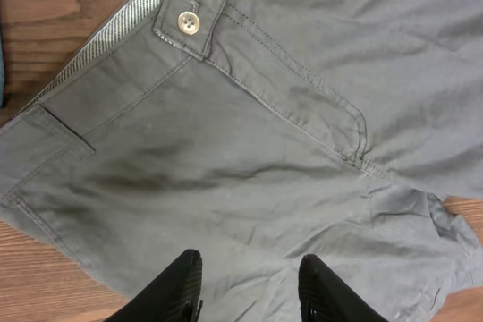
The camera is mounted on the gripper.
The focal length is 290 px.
[request] If I rotate the picture 90 degrees clockwise, is the gripper above or below the metal button seen at (x=189, y=21)?
[reply] below
[request] Would at least one of these be false in the camera view: 'the metal button seen at (x=189, y=21) is left of the gripper', 'the gripper is right of the metal button seen at (x=189, y=21)'?
[reply] no
